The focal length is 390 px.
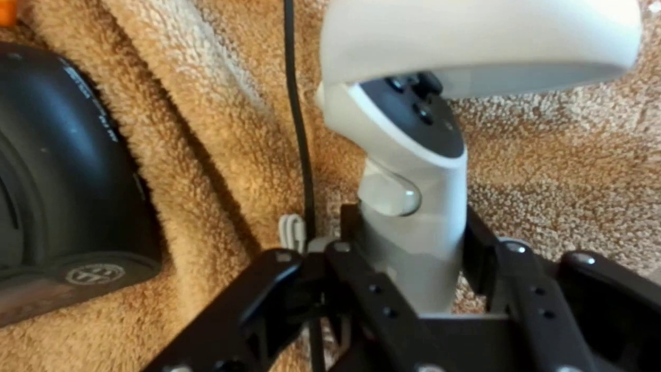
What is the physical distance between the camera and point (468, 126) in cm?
18.1

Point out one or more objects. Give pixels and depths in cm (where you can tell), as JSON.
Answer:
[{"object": "white game console", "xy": [395, 130], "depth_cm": 11.7}, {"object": "black cable", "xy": [295, 102]}]

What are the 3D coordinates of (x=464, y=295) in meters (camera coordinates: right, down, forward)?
(0.066, 0.053, 0.189)

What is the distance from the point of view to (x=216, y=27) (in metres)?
0.165

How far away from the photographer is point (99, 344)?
0.173 metres

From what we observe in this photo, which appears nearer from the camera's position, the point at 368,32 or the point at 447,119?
the point at 368,32

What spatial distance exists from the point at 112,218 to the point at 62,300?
5.1cm

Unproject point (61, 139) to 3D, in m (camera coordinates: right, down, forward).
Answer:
(-0.089, -0.015, 0.129)

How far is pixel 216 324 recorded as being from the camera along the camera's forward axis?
90mm

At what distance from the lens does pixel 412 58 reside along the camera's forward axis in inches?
3.90

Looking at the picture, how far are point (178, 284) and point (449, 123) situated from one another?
138 millimetres

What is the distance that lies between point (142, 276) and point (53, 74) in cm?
8.1

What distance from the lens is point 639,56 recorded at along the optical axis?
184 mm

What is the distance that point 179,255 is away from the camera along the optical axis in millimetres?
156

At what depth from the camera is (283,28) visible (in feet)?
0.543

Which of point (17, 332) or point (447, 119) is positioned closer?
point (447, 119)

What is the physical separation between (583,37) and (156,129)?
137 mm
